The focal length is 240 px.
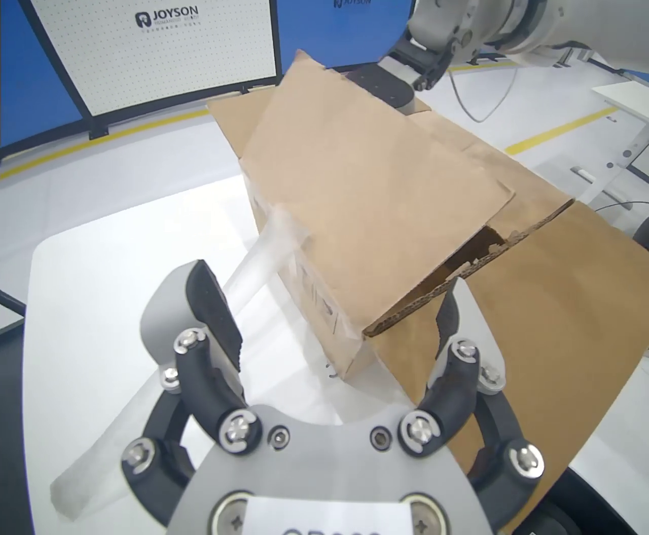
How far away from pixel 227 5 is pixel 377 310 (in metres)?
2.486

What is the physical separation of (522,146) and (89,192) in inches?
123.93

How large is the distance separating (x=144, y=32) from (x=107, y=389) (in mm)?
2325

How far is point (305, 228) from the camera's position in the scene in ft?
0.647

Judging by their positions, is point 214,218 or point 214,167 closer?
point 214,218

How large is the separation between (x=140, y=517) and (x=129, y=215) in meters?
0.443

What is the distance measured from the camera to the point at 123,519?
0.205 meters

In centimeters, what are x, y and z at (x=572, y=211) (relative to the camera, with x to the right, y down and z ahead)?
(25.8, -6.0, 24.1)

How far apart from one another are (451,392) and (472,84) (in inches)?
139.94

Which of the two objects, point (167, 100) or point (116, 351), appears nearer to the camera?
point (116, 351)

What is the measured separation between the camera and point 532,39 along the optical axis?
17.5cm

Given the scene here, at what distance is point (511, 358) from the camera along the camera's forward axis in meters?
0.151

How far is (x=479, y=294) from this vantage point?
0.180 meters

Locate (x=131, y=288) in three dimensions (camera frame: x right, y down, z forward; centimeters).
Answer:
(-29.6, 3.1, 34.8)

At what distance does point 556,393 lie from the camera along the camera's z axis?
0.140 meters

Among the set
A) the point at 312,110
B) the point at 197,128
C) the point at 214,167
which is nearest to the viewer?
the point at 312,110

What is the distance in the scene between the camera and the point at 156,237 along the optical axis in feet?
1.326

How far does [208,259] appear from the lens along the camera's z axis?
38.4 centimetres

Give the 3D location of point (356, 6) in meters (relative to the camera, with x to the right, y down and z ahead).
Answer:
(0.223, -2.261, 1.943)

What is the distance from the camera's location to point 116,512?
20.8 cm

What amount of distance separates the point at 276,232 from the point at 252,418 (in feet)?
0.560

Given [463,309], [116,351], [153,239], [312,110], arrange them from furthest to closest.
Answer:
[153,239], [116,351], [312,110], [463,309]

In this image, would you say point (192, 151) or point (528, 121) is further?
point (528, 121)
